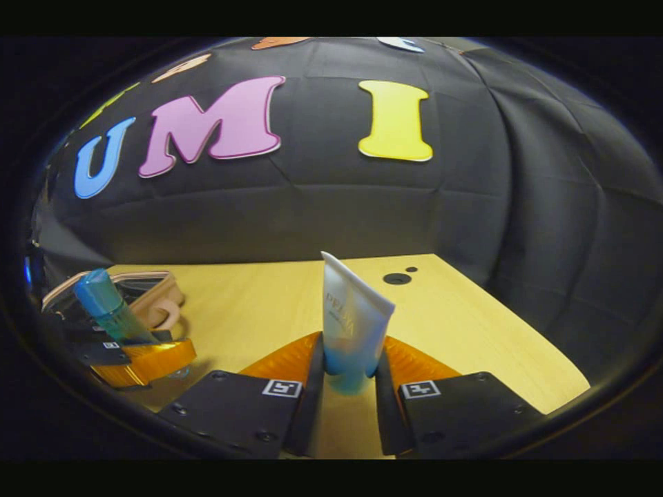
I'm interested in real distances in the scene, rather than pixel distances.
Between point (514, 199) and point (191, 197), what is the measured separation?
2.984 ft

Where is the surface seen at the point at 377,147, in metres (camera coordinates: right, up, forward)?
(0.091, 0.245, 0.382)

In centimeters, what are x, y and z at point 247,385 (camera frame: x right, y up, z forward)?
(-3.6, -6.1, 6.0)

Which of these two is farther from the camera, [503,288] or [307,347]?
[503,288]

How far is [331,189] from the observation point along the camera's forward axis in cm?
43.1

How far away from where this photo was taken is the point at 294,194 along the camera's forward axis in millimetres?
434

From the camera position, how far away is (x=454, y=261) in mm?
540

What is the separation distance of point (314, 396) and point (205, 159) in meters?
0.518

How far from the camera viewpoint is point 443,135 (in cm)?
35.9

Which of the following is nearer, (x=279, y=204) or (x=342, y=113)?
(x=342, y=113)

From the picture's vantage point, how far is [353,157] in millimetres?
394

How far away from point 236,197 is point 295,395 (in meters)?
0.465

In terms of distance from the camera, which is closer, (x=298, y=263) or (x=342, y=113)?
(x=342, y=113)

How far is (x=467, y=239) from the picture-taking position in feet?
1.636

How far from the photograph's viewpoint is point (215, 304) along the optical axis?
29.9cm

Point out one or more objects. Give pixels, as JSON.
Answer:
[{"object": "wooden table", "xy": [456, 325]}, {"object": "tube", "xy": [351, 322]}, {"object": "blue bottle", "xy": [107, 304]}, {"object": "suitcase", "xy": [159, 304]}]

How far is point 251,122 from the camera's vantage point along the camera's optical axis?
0.333 m

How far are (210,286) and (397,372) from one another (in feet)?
1.346
